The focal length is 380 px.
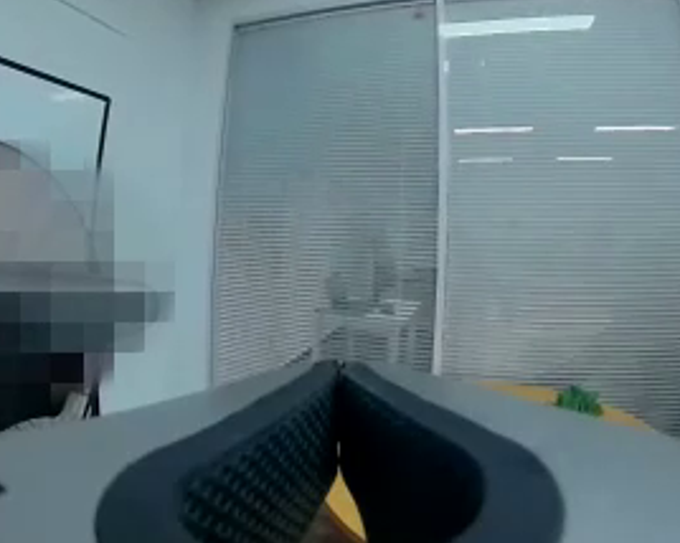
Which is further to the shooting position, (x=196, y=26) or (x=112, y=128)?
(x=196, y=26)

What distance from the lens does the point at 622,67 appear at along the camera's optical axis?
4.254ft

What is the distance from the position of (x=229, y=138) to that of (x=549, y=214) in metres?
1.629

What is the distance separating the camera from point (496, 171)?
5.020 ft

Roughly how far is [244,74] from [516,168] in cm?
149.5

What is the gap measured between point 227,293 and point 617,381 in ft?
6.134

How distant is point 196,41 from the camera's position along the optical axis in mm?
1960

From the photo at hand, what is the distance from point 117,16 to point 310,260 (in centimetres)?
156.7

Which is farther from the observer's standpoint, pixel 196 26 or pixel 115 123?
pixel 196 26

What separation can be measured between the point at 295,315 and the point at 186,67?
5.109ft

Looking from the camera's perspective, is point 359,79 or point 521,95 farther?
point 359,79

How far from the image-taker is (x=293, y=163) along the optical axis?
183.8 centimetres

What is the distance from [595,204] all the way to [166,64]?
224.7 centimetres

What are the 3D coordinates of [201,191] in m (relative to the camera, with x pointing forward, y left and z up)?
(1.994, 0.759, 0.416)

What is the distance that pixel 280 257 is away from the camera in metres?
1.902

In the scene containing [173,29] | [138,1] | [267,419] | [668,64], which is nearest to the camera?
[267,419]

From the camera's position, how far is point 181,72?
1906 mm

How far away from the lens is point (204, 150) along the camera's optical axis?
197.7cm

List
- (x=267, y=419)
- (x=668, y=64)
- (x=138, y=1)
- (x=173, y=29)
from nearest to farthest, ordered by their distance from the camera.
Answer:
(x=267, y=419), (x=668, y=64), (x=138, y=1), (x=173, y=29)

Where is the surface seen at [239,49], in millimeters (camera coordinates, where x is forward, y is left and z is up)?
(1882, 580, 1236)

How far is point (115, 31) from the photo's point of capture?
1461mm

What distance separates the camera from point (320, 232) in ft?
5.982

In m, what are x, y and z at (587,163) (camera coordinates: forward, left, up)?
(1.404, -1.043, 0.405)
